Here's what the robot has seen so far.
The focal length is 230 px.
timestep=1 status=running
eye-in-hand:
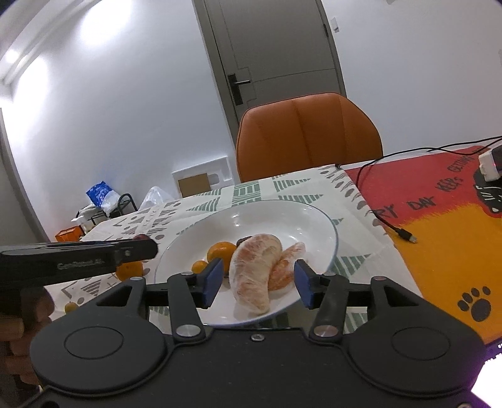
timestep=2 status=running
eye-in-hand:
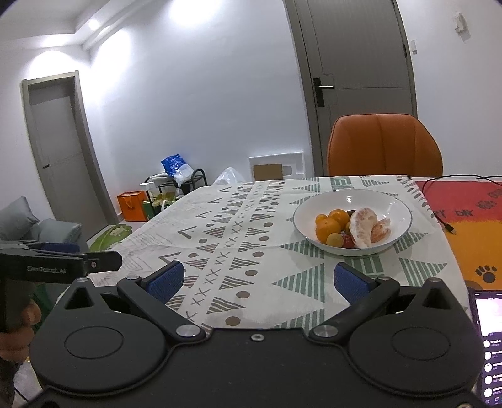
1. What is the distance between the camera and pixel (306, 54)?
around 1.45 meters
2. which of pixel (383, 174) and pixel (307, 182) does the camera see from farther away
pixel (383, 174)
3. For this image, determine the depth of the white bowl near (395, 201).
around 0.38 meters
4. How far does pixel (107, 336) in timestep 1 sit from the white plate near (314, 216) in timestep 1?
around 0.25 meters
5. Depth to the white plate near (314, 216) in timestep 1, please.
around 0.27 meters
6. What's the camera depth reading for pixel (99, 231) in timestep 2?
around 2.44 meters
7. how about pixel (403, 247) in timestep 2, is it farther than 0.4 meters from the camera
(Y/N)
N
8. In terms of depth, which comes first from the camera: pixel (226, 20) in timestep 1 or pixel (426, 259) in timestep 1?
pixel (426, 259) in timestep 1
